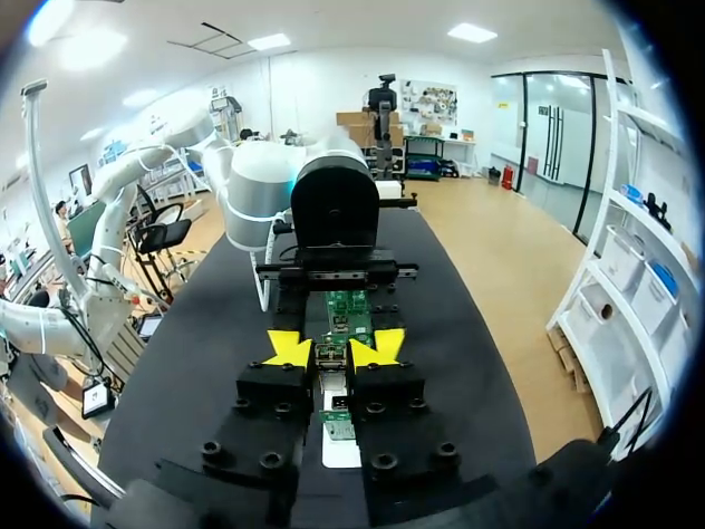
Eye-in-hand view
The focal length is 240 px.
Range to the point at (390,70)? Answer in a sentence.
The estimated depth of the point at (390,70) from the camera is 9.7 ft.
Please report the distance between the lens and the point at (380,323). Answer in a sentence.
The point at (380,323) sits 0.5 ft from the camera.
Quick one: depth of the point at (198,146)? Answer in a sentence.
From where the picture was taken, the point at (198,146) is about 1.4 ft away.
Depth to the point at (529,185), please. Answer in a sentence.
In camera coordinates, the point at (529,185) has a depth of 10.4 ft.
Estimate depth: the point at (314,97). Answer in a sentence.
The photo places the point at (314,97) at a depth of 10.3 ft.
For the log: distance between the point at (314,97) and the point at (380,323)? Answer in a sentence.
The direct distance between the point at (314,97) and the point at (380,323) works out to 13.5 ft.
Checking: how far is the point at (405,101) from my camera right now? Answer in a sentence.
The camera sees the point at (405,101) at a depth of 10.9 ft.
